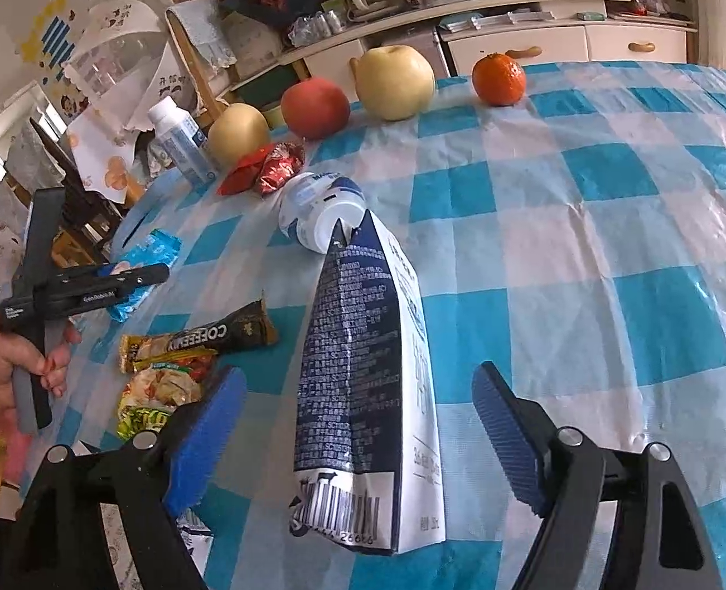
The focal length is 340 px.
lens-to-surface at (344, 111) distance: 0.336 m.
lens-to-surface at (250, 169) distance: 0.325 m.
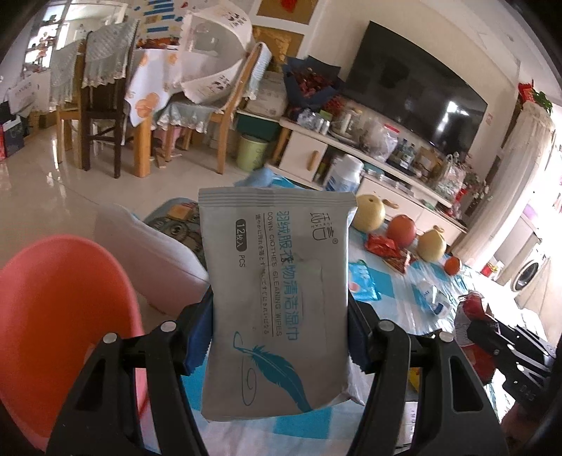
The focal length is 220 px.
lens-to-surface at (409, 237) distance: 0.421 m.
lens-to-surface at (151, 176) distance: 1.136 m.
